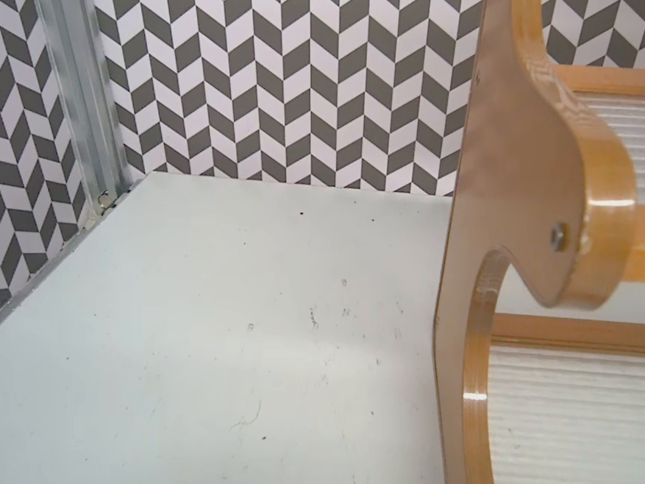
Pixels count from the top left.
| point (x=305, y=189) camera range | 0.466m |
| point (x=143, y=76) camera range | 0.466m |
| point (x=360, y=120) observed depth | 0.467m |
| point (x=431, y=111) camera depth | 0.455m |
| far object point (x=417, y=404) vs point (x=632, y=31) | point (x=632, y=31) |
| line length point (x=417, y=404) to point (x=632, y=31) | 0.344m |
